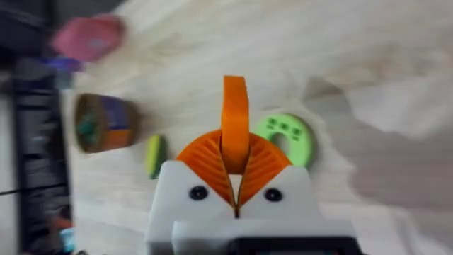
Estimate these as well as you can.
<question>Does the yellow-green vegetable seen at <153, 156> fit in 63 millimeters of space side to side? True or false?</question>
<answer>true</answer>
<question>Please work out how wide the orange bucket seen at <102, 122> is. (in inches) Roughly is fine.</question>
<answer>Close to 6 inches.</answer>
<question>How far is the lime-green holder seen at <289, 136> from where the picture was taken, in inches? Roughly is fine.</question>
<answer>I'd say 14 inches.</answer>
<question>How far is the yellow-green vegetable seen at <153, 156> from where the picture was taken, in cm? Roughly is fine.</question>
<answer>I'd estimate 53 centimeters.</answer>
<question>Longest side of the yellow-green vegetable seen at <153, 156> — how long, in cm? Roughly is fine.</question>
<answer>I make the yellow-green vegetable seen at <153, 156> about 9 centimeters.</answer>
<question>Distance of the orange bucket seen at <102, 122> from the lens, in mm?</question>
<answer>Maybe 544 millimeters.</answer>
